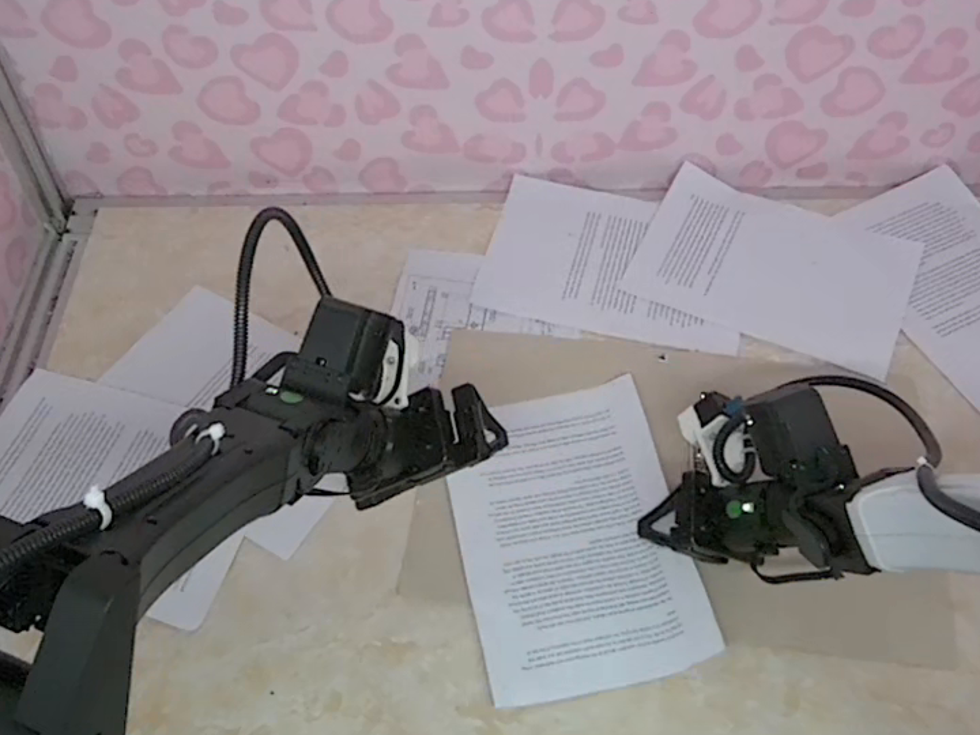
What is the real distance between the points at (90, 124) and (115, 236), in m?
0.13
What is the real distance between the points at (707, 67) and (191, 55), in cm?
56.7
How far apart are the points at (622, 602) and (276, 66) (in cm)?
66.9
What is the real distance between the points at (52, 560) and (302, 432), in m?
0.18
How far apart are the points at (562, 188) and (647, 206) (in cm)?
10.5
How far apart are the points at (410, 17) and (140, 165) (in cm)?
39.7
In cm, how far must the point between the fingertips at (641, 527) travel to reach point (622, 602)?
7.5
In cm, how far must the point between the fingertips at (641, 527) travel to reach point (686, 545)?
11.0
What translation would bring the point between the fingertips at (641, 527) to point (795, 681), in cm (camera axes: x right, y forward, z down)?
11.8, -8.7, 11.0
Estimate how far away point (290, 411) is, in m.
0.66
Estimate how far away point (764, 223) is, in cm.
120.9
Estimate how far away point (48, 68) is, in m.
1.12
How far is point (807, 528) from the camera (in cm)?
74.3
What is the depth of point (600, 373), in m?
1.06
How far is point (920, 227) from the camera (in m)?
1.19
